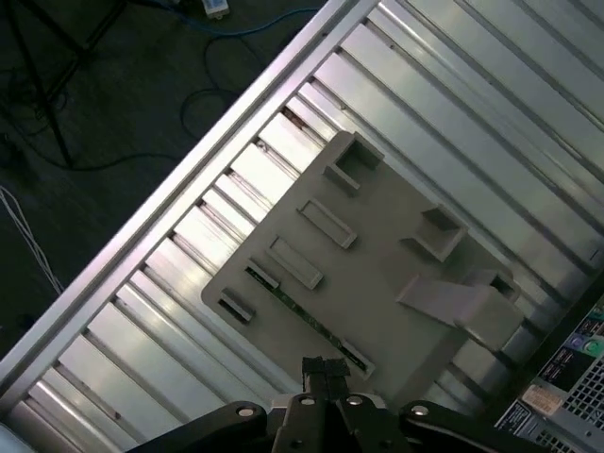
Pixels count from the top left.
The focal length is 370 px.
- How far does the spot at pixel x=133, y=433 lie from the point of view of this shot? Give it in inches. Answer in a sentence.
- The distance between the lens and the spot at pixel x=133, y=433 is 13.5 inches.
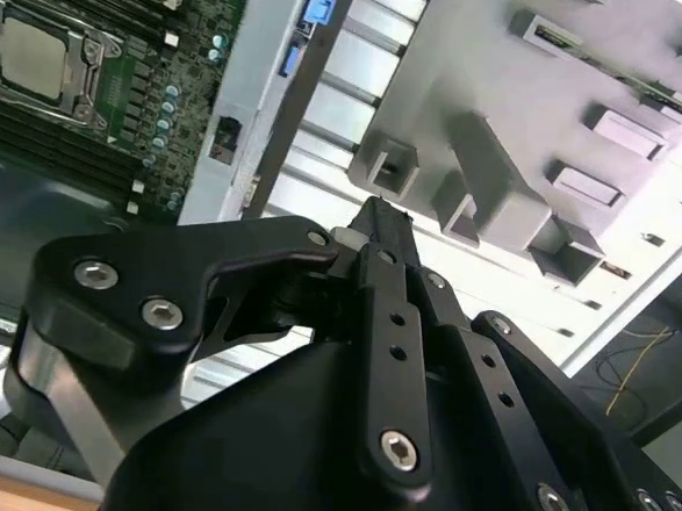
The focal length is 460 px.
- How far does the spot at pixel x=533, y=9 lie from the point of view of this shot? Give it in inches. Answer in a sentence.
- The distance between the lens and the spot at pixel x=533, y=9 is 11.6 inches.
